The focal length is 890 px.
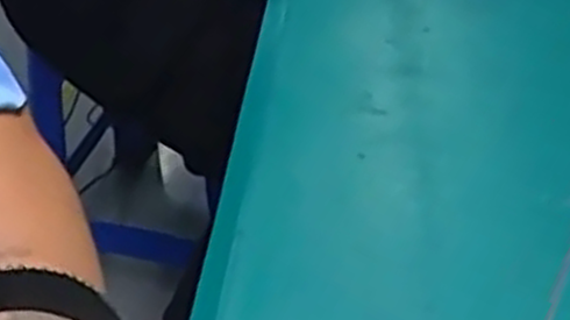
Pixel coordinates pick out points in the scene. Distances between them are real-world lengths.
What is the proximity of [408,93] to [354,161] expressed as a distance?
0.174 ft

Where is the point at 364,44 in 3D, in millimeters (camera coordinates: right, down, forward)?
(39, -57, 436)

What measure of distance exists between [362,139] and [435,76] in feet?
0.199

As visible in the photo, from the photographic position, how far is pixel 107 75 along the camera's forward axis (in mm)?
956

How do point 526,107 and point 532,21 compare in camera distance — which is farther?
point 532,21

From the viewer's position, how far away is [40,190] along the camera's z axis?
1.060 feet

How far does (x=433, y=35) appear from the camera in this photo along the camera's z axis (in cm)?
44.3

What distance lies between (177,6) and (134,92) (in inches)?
5.63

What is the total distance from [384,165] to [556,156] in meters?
0.075

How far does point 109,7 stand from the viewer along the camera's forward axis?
87.7 cm

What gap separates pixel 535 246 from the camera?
33.9 centimetres

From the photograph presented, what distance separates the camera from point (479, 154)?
0.378 meters

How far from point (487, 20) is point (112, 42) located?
535mm

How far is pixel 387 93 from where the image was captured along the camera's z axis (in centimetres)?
40.3

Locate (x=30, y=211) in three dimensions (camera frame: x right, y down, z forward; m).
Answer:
(-0.085, 0.017, 0.307)

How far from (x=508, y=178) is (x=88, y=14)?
0.630 metres

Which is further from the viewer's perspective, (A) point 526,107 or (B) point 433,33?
(B) point 433,33

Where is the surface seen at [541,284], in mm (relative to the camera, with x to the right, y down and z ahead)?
(97, 47, 334)

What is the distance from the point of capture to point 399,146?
0.379 m

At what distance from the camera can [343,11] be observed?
1.508ft
